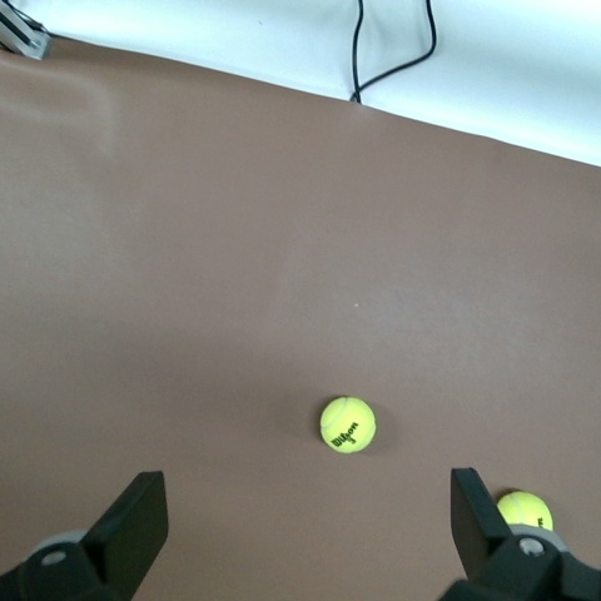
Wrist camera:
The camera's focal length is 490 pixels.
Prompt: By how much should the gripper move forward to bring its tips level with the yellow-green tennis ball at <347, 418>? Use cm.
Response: 41.9cm

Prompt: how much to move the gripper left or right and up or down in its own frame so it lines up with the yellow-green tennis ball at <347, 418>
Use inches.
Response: right 0.9in / down 5.2in

